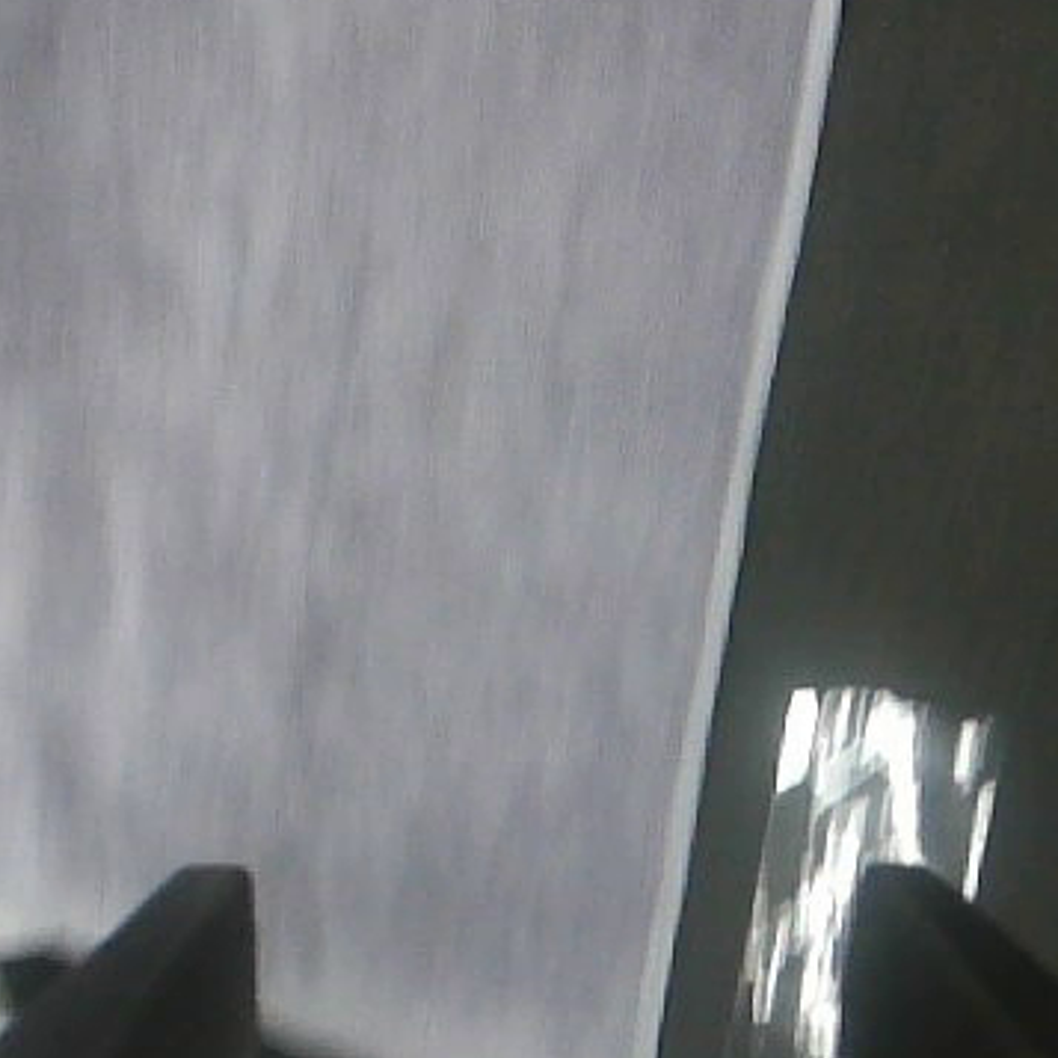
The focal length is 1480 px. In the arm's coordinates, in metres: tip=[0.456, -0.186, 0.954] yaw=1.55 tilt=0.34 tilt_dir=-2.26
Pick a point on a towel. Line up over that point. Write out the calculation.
Towel: at (253, 377)
Spot straight below the gripper: (782, 592)
Offset right in the picture ≈ -0.123 m
Offset up in the picture ≈ 0.044 m
Picture right, in the arm's axes = (cos(yaw), sin(yaw)) = (cos(1.55), sin(1.55)) = (0.021, 1.000)
Picture up, in the arm's axes = (-sin(yaw), cos(yaw)) = (-1.000, 0.021)
Move = offset right × picture right + offset up × picture up = -0.123 × (0.021, 1.000) + 0.044 × (-1.000, 0.021) = (-0.047, -0.122) m
New position = tip + move = (0.456, -0.186) + (-0.047, -0.122) = (0.409, -0.308) m
Distance to move = √((-0.047)² + (-0.122)²) = 0.131 m
Lined up already (within 0.02 m)? 0.131 ≥ 0.02, so no
